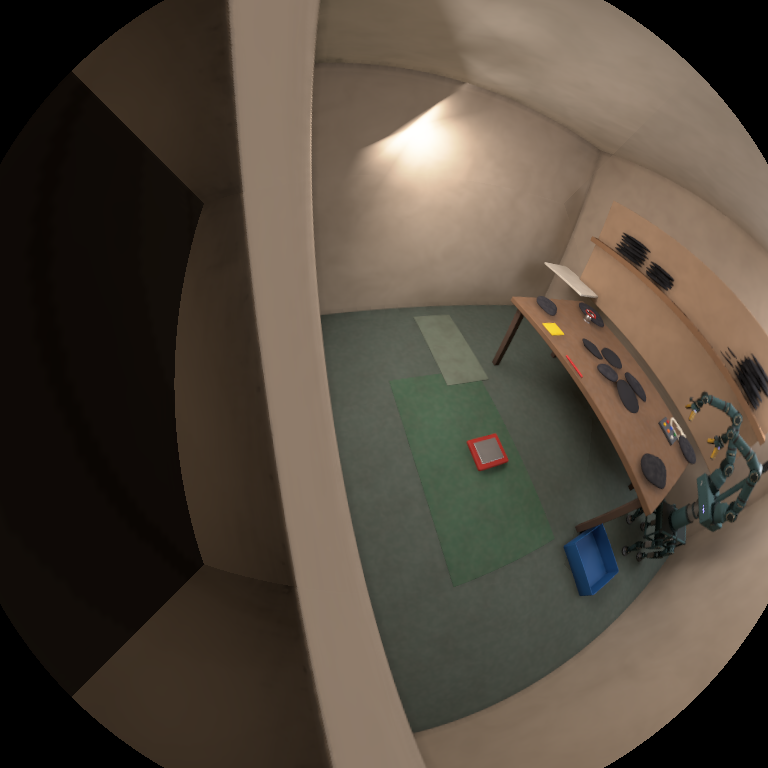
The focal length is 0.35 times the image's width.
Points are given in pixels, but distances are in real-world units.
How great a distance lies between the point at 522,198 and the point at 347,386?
2.700 meters

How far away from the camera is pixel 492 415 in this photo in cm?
215.3

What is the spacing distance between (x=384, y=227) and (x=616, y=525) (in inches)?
137.18

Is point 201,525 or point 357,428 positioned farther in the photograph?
point 357,428

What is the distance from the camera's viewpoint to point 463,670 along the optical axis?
35.62 inches

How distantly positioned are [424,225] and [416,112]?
113.5cm

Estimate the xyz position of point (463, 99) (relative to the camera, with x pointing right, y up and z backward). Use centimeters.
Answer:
(67.3, 240.9, -125.0)

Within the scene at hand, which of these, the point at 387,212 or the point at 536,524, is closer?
the point at 536,524

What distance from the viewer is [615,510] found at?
45.76 inches

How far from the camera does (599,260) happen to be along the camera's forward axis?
2.026 metres

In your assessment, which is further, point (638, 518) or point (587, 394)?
point (638, 518)

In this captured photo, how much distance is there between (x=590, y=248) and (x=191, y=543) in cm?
386.9

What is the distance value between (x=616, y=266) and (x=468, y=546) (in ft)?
9.767

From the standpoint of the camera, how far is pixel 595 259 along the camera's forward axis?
2.074 m

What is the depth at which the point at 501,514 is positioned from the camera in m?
1.614

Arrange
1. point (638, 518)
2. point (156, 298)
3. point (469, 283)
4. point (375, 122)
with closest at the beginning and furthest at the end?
point (156, 298) → point (375, 122) → point (638, 518) → point (469, 283)

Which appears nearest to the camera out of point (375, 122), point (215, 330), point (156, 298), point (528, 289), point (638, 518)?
point (156, 298)

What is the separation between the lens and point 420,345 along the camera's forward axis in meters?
2.634

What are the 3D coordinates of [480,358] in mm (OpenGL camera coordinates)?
(985, 260, -2594)

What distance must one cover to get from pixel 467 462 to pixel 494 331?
5.675ft

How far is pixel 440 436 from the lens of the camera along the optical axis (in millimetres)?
1997

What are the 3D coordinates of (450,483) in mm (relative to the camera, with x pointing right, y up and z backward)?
(470, -704, -1759)

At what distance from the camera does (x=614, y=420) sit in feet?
4.109
